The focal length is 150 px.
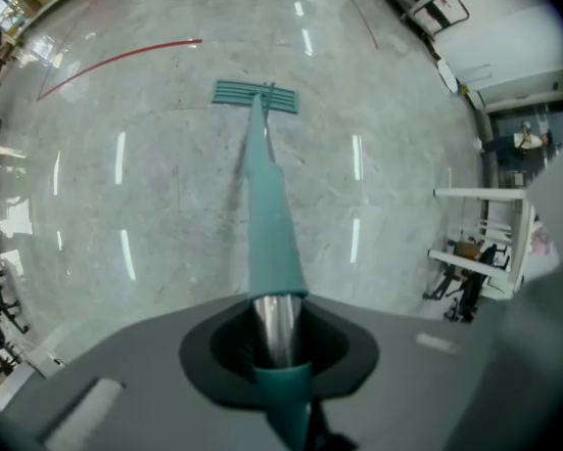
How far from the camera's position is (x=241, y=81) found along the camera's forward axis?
435 millimetres

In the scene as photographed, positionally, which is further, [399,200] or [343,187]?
[399,200]

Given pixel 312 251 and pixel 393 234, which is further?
pixel 393 234

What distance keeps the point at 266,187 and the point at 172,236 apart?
1.723 feet

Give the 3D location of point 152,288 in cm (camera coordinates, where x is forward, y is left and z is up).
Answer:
(47.7, 51.4, -26.3)

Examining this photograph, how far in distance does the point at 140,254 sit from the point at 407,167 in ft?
4.667

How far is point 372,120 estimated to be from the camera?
0.644 metres

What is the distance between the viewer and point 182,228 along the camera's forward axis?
0.481 metres

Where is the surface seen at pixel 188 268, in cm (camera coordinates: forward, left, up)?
(51.0, 34.9, -16.6)

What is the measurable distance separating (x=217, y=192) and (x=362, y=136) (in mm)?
705

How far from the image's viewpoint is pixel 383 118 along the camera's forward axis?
2.183 ft

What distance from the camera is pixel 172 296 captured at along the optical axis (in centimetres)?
50.6

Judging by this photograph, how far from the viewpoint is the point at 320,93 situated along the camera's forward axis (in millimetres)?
540

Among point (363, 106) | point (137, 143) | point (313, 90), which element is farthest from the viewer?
point (363, 106)

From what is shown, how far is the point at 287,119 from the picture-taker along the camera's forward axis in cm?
52.1

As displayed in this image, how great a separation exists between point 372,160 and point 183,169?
83.1cm

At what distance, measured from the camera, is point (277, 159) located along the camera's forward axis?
537 mm

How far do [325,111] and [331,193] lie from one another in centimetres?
36.0

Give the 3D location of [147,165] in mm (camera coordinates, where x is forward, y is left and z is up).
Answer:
(402, 466, 211)

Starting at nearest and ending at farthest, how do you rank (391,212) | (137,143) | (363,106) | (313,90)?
(137,143), (313,90), (363,106), (391,212)

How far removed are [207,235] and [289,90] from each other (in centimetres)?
65.8

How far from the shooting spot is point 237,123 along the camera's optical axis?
1.545ft
